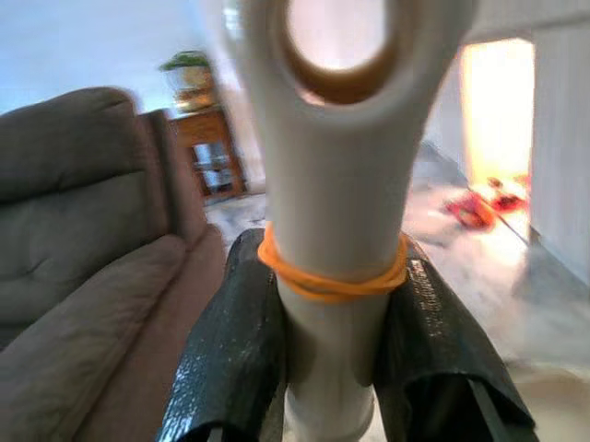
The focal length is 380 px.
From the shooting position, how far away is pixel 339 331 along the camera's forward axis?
0.064 metres

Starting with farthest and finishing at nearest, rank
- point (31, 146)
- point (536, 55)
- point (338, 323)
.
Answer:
1. point (536, 55)
2. point (31, 146)
3. point (338, 323)

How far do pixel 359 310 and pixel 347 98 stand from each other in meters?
0.041

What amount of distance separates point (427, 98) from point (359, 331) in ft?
0.153

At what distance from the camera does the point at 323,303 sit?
6.1 centimetres

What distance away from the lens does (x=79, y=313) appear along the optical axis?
82.6 centimetres

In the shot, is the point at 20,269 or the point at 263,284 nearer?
the point at 263,284

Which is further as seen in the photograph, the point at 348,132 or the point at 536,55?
the point at 536,55

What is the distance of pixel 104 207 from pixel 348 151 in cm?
94.8

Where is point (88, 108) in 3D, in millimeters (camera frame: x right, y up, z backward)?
(-489, 259, -875)

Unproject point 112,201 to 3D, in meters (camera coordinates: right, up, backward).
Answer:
(-0.444, 0.042, -0.897)

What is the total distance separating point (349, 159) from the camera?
7.4cm

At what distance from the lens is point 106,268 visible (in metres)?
0.876

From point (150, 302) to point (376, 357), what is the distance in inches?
33.74

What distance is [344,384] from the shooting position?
0.074 meters

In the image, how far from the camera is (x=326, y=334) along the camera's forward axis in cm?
6.5

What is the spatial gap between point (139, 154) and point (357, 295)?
0.956 meters

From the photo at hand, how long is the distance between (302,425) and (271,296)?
39mm

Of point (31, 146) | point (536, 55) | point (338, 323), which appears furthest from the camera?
point (536, 55)

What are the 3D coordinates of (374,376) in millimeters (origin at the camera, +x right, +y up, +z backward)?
(15, -31, -75)

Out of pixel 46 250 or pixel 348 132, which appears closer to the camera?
pixel 348 132

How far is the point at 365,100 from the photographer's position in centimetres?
7.2

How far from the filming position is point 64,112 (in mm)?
874
